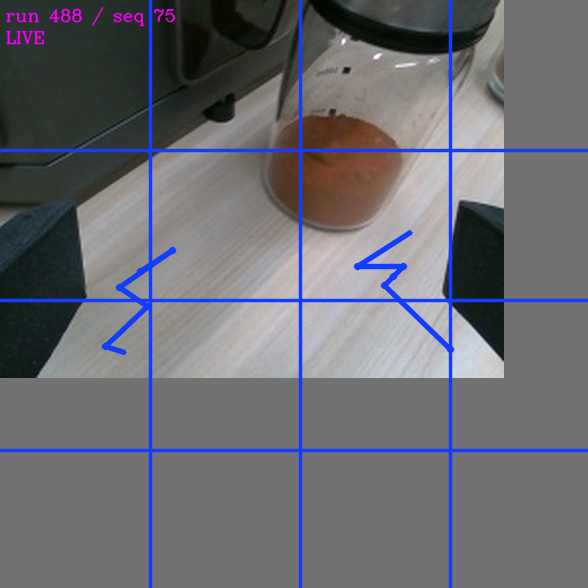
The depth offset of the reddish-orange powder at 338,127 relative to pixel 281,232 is -5 centimetres.
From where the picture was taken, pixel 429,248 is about 20 centimetres away.
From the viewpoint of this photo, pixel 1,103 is 13 centimetres away.
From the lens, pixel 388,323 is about 17 centimetres away.
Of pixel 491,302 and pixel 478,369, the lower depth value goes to pixel 491,302.
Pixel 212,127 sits 24 centimetres from the camera.
